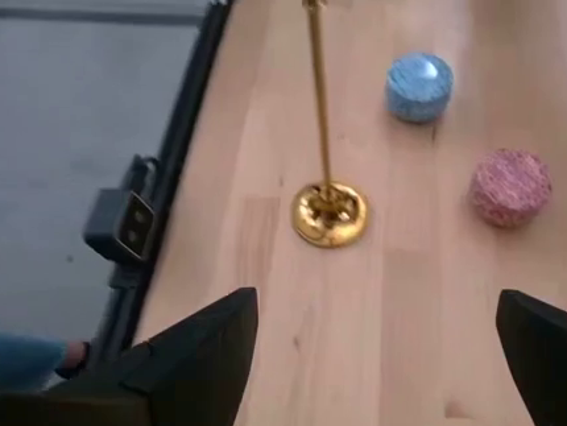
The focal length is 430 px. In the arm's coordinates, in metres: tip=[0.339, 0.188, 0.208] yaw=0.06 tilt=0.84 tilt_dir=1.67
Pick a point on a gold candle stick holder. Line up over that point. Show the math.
Gold candle stick holder: pixel (327, 206)
Going straight down, the gripper lands at: (369, 405)
Offset right in the image: about -0.033 m
Offset up in the image: about 0.159 m
Image right, in the arm's axes = (cos(yaw), sin(yaw)) = (cos(0.06), sin(0.06)) = (0.998, 0.060)
Image up, in the arm's axes = (-sin(yaw), cos(yaw)) = (-0.060, 0.998)
Move = offset right * image right + offset up * image up = -0.033 * (0.998, 0.060) + 0.159 * (-0.060, 0.998) = (-0.042, 0.157) m
Goal = tip + move = (0.339, 0.188) + (-0.042, 0.157) = (0.297, 0.345) m
Distance to move = sqrt((-0.042)^2 + 0.157^2) = 0.163 m
Already lined up (within 0.02 m)? 0.163 >= 0.02, so no
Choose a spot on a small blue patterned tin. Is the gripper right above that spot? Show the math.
Small blue patterned tin: pixel (418, 83)
Going straight down, the gripper lands at: (369, 405)
Offset right in the image: about 0.050 m
Offset up in the image: about 0.270 m
Image right, in the arm's axes = (cos(yaw), sin(yaw)) = (cos(0.06), sin(0.06)) = (0.998, 0.060)
Image up, in the arm's axes = (-sin(yaw), cos(yaw)) = (-0.060, 0.998)
Move = offset right * image right + offset up * image up = 0.050 * (0.998, 0.060) + 0.270 * (-0.060, 0.998) = (0.034, 0.272) m
Goal = tip + move = (0.339, 0.188) + (0.034, 0.272) = (0.373, 0.460) m
Distance to move = sqrt(0.034^2 + 0.272^2) = 0.274 m
Lined up (within 0.02 m)? 0.274 >= 0.02, so no
